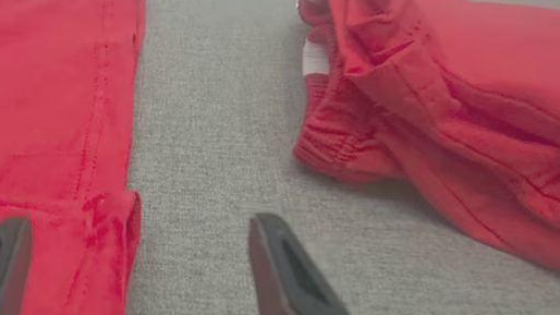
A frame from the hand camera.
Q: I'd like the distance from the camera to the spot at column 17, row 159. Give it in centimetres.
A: 17.4
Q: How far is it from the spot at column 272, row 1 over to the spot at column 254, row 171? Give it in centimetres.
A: 15.5
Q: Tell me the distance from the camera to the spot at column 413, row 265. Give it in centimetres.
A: 18.3
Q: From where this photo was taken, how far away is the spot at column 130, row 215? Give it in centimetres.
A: 15.8
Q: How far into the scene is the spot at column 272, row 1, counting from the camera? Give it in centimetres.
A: 32.2
